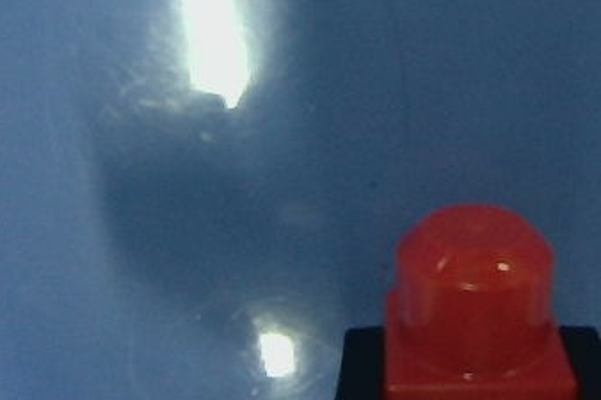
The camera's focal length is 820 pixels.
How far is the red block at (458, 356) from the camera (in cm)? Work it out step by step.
Actual span: about 2.9 cm
Edges: (386, 356), (566, 356)
Apparent span = 566 - 386 = 180 px
Depth = focal length * actual span / apparent span = 820 * 2.9 / 180 = 13.2 cm
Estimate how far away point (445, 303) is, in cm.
12.9
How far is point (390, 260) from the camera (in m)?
0.16
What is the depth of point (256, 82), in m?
0.15
